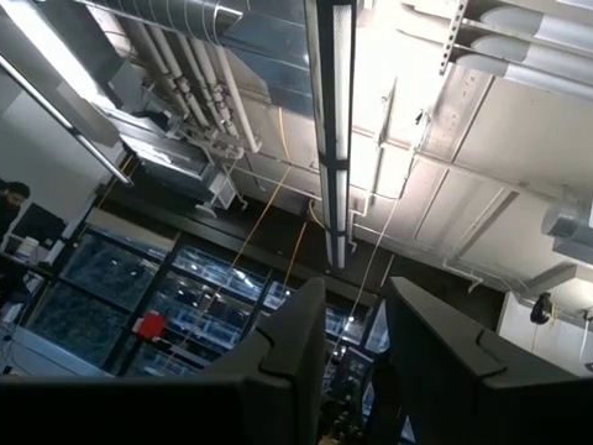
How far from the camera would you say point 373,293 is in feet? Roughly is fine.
13
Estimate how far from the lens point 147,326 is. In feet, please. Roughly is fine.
12
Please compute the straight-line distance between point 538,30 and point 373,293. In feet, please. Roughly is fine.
9
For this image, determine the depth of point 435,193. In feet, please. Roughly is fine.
10
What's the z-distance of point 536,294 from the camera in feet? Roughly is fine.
11
